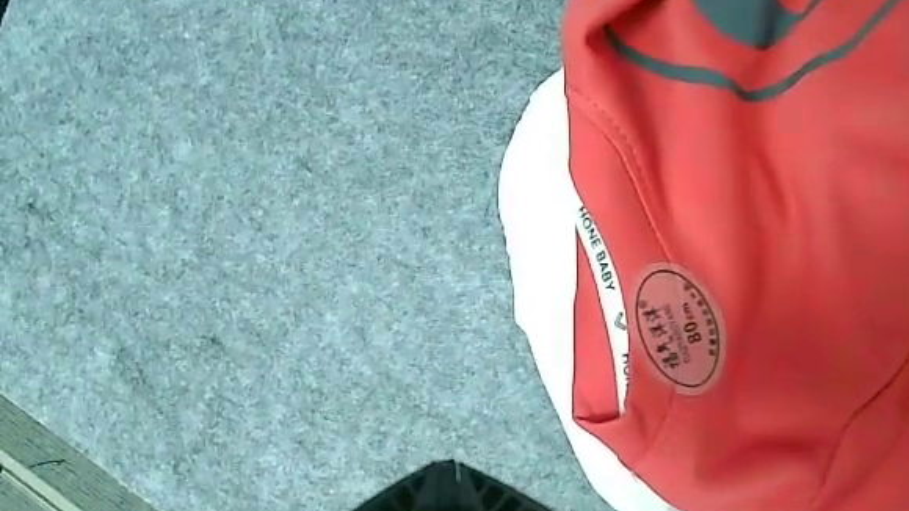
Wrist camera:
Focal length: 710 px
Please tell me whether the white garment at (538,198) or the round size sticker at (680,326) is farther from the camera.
The white garment
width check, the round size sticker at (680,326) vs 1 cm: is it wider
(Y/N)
Y
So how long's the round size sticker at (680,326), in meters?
Roughly 0.034 m
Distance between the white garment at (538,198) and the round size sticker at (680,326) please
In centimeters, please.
Roughly 7.0 cm
